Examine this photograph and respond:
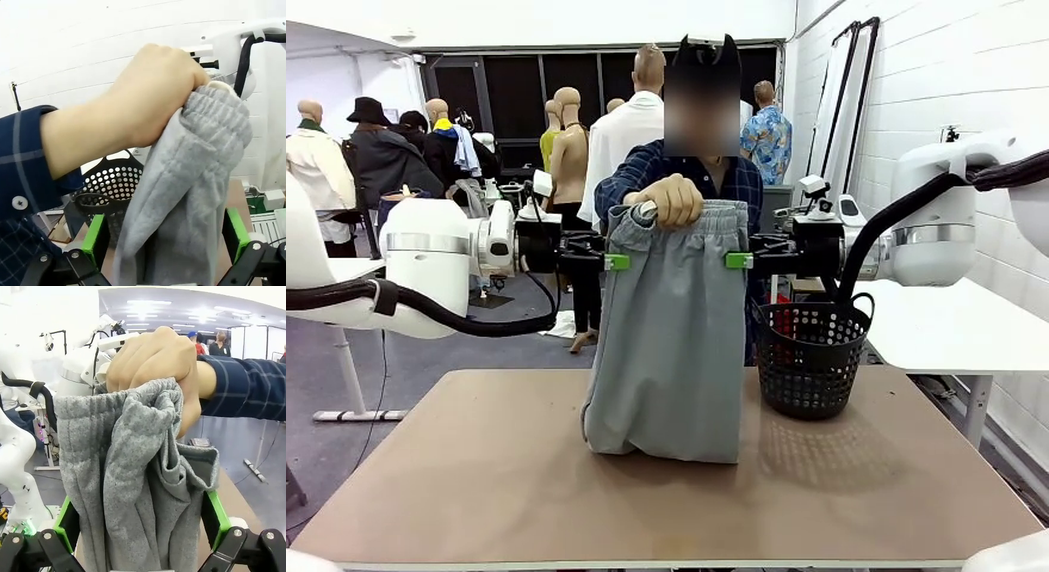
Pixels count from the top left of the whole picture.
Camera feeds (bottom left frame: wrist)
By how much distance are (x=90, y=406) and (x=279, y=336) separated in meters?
5.50

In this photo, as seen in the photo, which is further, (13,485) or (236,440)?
(236,440)

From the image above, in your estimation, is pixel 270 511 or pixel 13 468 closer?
pixel 13 468

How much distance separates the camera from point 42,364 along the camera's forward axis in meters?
2.43

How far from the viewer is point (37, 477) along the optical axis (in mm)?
2401

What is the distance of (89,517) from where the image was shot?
0.368 ft

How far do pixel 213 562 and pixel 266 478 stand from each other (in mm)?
2578

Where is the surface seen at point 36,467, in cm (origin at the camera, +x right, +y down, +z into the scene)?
(-139.0, 50.1, 256.0)

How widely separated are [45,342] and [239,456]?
2.86 metres

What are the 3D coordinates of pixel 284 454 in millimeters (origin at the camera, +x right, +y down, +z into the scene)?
(2045, 354, 2646)

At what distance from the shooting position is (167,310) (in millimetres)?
5440

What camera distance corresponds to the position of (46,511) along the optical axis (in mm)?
792

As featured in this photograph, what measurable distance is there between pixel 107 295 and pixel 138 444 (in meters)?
4.91

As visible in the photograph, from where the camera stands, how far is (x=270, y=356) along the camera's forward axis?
4196 mm

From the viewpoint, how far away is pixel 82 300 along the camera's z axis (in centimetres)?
338.5

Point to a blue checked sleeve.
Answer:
(265,386)

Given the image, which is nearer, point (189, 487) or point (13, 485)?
point (189, 487)

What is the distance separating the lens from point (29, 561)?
0.272 ft
